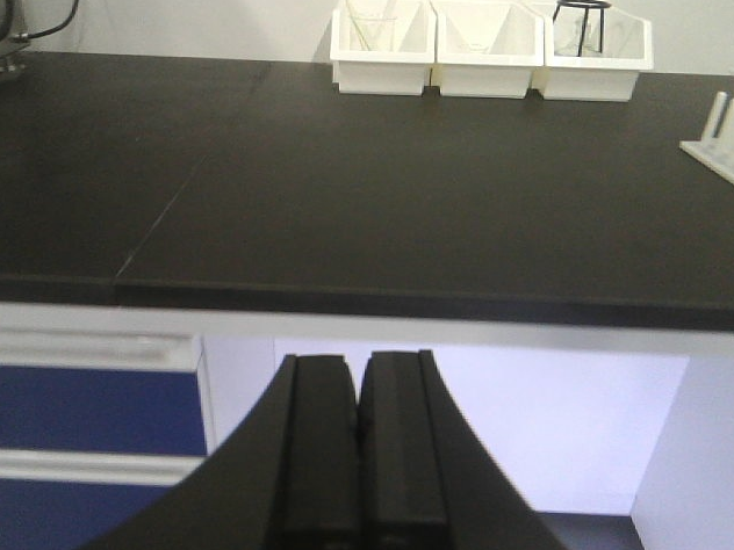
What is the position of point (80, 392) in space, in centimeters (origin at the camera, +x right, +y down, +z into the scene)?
(-25.3, 10.4, 51.3)

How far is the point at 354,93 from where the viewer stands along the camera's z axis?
872 mm

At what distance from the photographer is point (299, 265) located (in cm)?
45.3

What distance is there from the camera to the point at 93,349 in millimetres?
485

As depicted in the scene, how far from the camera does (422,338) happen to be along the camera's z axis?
1.473 feet

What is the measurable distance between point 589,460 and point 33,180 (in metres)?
0.940

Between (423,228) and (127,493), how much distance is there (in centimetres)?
39.5

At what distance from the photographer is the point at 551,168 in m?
0.643

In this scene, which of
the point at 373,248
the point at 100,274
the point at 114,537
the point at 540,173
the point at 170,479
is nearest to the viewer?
the point at 114,537

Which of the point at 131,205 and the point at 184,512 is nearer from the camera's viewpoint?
the point at 184,512

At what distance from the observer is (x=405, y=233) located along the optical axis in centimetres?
50.2

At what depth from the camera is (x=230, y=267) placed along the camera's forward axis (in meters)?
0.448

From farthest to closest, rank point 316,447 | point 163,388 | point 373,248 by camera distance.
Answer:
point 163,388 > point 373,248 > point 316,447

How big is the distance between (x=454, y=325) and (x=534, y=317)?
0.193 ft

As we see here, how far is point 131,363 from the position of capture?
1.623ft

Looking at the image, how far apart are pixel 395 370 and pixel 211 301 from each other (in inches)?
13.56

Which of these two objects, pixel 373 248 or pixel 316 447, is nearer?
pixel 316 447

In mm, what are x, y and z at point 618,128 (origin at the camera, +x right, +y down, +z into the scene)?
(335, -196, 773)

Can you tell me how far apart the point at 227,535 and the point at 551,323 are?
398 millimetres

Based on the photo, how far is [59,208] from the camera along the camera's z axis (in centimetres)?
52.1

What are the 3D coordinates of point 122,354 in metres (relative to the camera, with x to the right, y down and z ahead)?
(-0.206, 0.067, 0.489)

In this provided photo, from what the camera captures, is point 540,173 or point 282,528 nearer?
point 282,528

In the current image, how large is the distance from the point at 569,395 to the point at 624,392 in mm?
83
